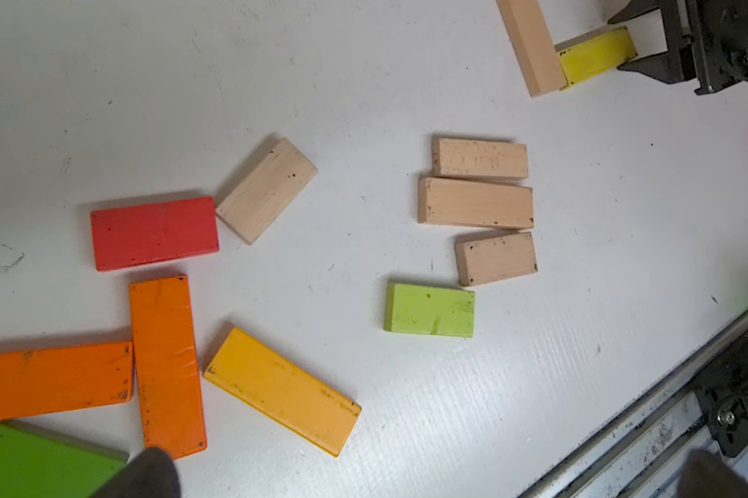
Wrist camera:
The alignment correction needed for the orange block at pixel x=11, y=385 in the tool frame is 0.20 m left and 0.10 m down.
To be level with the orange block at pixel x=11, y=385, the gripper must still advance 0.11 m.
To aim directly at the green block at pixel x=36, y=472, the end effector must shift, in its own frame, down.
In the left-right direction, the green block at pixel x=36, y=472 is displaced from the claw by 0.19 m left.
